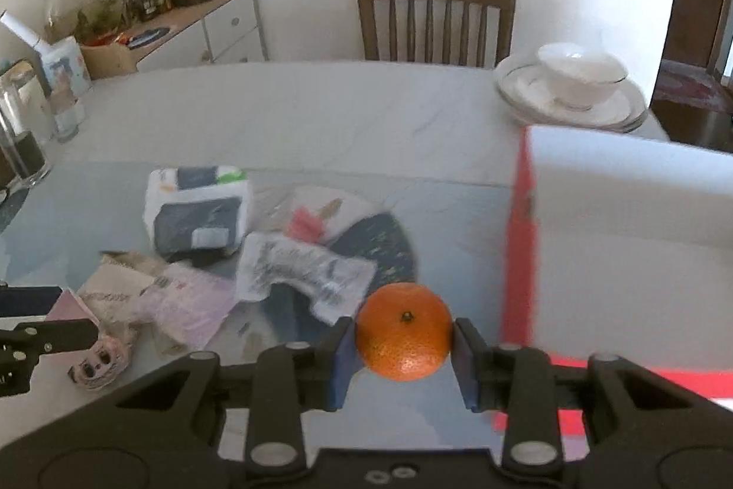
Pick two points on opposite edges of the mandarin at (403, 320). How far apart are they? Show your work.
True span ≈ 3.2 cm
Edge pixels: (403, 282), (403, 381)
Apparent span = 381 - 282 = 99 px
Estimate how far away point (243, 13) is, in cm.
118.5
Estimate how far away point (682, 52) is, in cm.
245.8
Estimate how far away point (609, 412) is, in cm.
6.8
